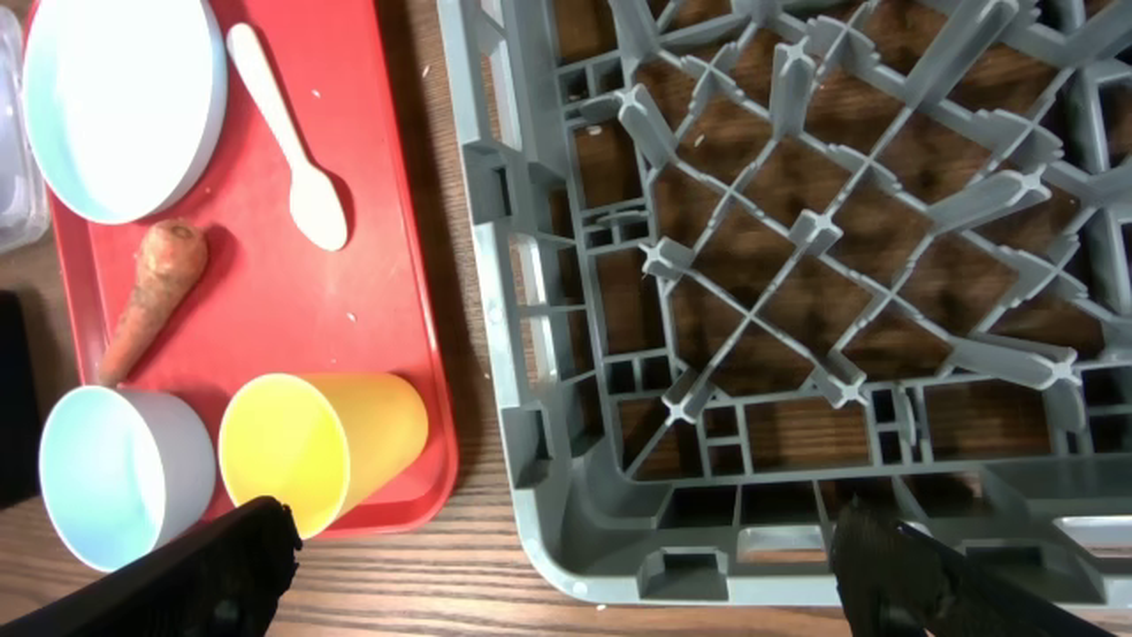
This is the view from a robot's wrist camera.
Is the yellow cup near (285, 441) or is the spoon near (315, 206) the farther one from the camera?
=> the spoon
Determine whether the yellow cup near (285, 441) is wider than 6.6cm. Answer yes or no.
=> yes
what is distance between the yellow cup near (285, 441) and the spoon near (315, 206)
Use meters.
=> 0.139m
